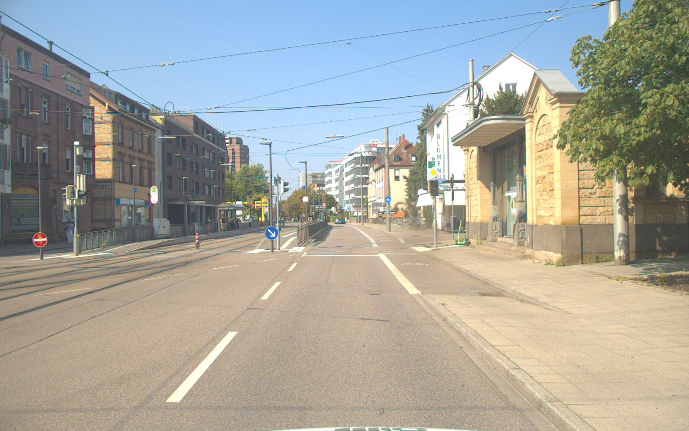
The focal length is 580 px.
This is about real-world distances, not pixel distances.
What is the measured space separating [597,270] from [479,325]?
25.8 feet

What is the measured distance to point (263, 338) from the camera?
7.45 meters

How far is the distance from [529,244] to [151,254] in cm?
1912

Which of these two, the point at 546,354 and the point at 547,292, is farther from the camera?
the point at 547,292

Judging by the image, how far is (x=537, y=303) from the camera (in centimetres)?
1028

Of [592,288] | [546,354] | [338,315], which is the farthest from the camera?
[592,288]

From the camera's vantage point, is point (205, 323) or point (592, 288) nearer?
point (205, 323)

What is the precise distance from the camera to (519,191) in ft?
65.5

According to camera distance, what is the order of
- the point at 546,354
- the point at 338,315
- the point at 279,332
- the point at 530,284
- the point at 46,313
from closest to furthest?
the point at 546,354
the point at 279,332
the point at 338,315
the point at 46,313
the point at 530,284

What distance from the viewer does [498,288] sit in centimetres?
1269

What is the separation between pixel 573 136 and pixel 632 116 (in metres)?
1.10

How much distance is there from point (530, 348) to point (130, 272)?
597 inches

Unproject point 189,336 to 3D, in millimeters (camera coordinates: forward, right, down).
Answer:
(7674, -2124, 1574)

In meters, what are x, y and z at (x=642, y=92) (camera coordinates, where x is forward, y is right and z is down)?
(9.25, 4.66, -1.82)

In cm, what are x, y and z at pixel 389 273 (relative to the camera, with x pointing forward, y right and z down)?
(1655, 114, 168)

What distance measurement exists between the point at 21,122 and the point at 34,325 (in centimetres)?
3885

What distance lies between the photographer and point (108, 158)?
194ft

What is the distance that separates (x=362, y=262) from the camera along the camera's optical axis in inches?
811

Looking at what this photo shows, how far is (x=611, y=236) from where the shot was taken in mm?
15808

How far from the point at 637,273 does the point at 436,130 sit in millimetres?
41348

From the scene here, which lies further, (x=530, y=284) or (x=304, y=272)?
(x=304, y=272)

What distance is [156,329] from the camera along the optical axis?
8215 mm

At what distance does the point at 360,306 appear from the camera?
1022 cm
